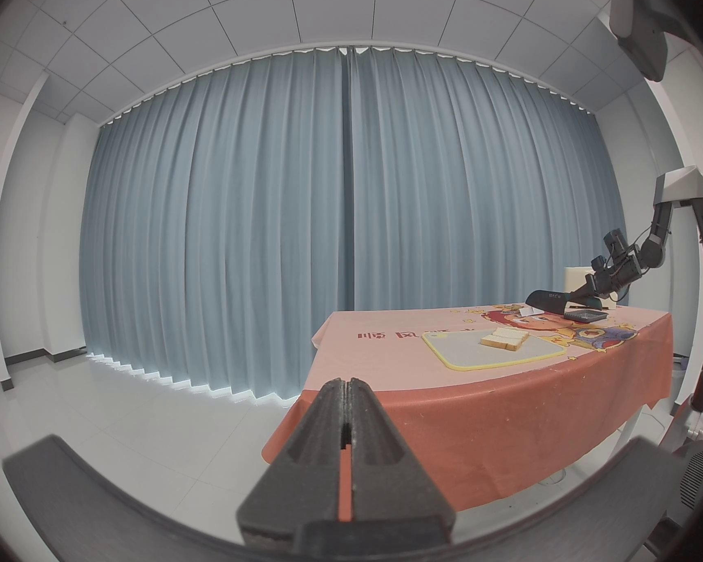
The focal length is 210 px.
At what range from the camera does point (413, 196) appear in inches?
50.54

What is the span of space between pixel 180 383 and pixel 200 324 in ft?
2.01

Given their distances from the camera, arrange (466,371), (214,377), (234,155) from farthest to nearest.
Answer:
(214,377), (234,155), (466,371)

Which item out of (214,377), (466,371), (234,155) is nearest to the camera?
(466,371)

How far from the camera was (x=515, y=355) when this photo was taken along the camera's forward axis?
0.31 meters

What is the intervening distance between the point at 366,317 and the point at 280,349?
2.853ft

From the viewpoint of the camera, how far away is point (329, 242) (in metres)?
1.27

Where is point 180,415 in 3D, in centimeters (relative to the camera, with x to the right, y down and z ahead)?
(-108.3, 88.6, 97.7)

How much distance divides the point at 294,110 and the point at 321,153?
1.511 feet

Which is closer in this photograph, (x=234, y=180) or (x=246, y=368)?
(x=234, y=180)

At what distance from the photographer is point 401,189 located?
1.31 m

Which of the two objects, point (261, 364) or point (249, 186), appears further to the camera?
point (261, 364)

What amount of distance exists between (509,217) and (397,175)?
0.86 meters

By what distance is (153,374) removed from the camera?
51.41 inches

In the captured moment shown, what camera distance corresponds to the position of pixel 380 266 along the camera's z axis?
4.306ft

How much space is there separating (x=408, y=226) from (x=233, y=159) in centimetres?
129.7

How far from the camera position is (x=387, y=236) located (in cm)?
128.8

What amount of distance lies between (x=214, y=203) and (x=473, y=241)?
1.79 meters

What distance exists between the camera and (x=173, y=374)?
130.6 cm

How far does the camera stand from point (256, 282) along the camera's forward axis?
131.2 centimetres

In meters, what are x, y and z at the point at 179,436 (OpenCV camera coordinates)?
(-0.941, 0.885, 0.796)

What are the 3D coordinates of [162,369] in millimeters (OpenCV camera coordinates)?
(-1556, 756, 1304)
